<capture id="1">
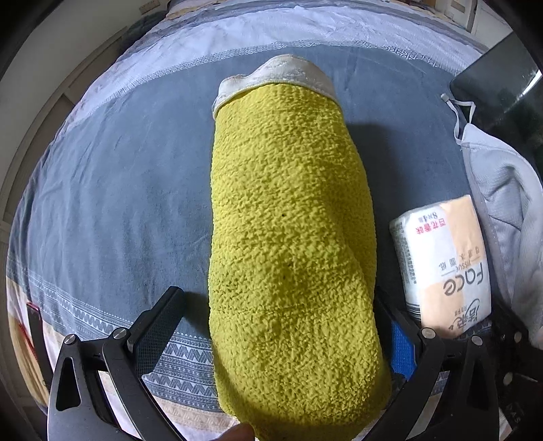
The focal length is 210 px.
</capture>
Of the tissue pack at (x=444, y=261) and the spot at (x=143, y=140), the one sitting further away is the spot at (x=143, y=140).
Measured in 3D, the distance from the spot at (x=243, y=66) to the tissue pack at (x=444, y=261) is 24.0 cm.
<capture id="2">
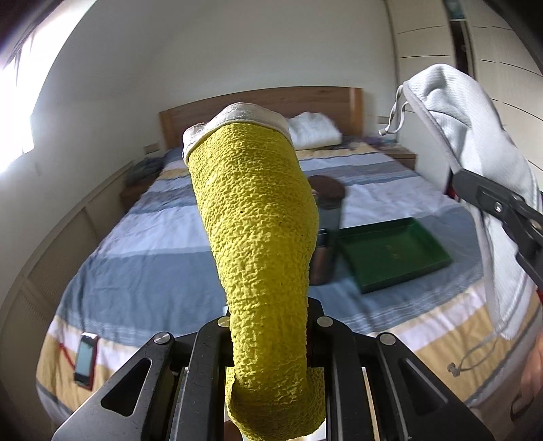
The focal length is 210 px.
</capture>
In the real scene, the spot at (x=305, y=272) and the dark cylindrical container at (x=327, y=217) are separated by 29.3 cm, point to point.
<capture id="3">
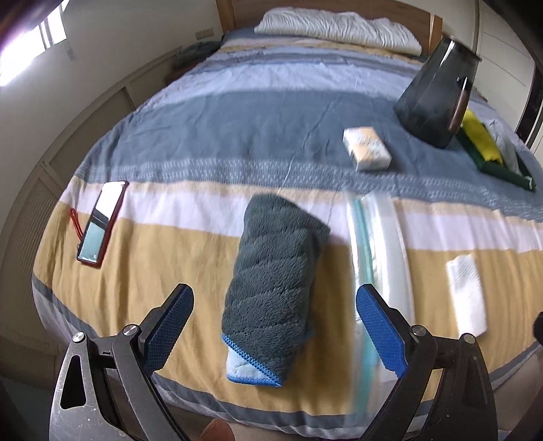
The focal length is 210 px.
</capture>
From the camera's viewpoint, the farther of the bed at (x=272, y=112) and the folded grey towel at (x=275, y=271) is the bed.
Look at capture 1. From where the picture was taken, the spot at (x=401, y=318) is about 7.0 cm away.
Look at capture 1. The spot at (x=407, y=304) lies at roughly 8.5 cm from the camera.
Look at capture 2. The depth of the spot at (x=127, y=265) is 54.1 cm.
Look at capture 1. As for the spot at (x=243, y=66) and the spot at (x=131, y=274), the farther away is the spot at (x=243, y=66).
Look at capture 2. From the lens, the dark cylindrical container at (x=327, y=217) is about 35.8 cm away.
